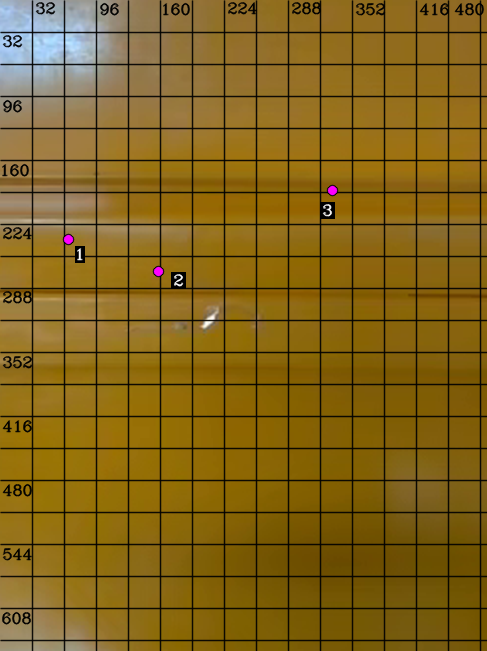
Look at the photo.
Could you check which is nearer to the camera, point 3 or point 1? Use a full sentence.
Between point 1 and point 3, the nearer to the camera turns out to be point 1.
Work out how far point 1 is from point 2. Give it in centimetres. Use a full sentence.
The segment joining point 1 and point 2 has a length of 1.9 cm.
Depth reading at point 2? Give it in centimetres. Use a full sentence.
The estimated depth of point 2 from the camera is 15.3 cm.
